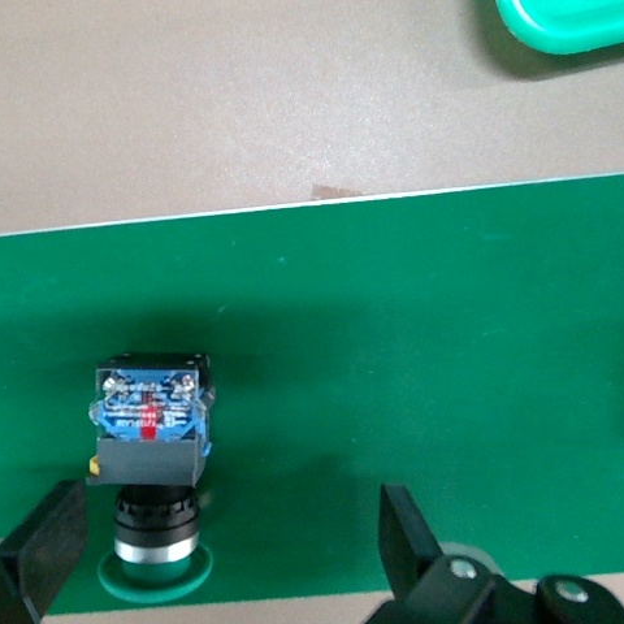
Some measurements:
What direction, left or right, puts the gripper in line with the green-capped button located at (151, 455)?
Left
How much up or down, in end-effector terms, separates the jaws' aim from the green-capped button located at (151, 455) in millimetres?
Up by 19 mm
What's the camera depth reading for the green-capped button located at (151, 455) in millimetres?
Approximately 149 mm
